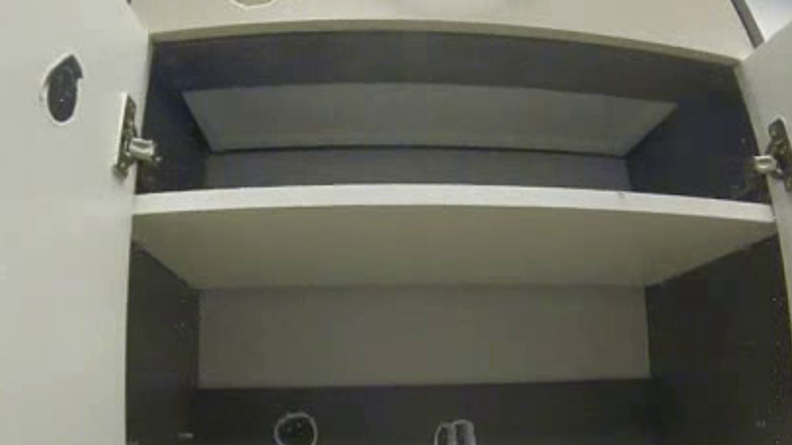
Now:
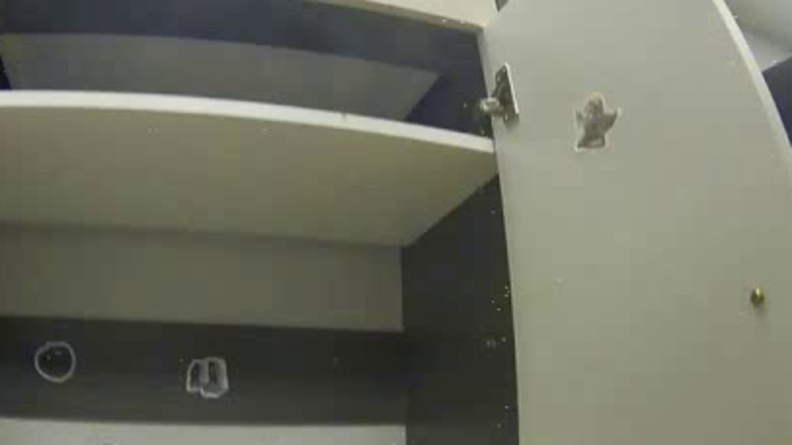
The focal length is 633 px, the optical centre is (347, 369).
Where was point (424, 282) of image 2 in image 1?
[671, 325]
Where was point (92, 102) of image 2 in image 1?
[334, 197]
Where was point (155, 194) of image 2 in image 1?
[394, 262]
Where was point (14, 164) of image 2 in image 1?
[231, 245]
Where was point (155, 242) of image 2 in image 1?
[388, 299]
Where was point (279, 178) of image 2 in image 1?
[536, 247]
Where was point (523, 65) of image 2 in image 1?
out of view
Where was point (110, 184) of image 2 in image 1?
[345, 258]
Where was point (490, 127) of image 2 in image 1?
[768, 192]
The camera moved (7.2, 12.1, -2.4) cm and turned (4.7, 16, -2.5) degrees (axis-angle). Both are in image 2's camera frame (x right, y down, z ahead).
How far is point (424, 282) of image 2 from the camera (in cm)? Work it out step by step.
In image 1: (671, 325)
Lens distortion: too large to triangulate
Estimated depth ≈ 65.0 cm
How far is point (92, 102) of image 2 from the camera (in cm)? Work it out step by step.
In image 1: (334, 197)
Lens distortion: too large to triangulate
Estimated depth ≈ 37.3 cm
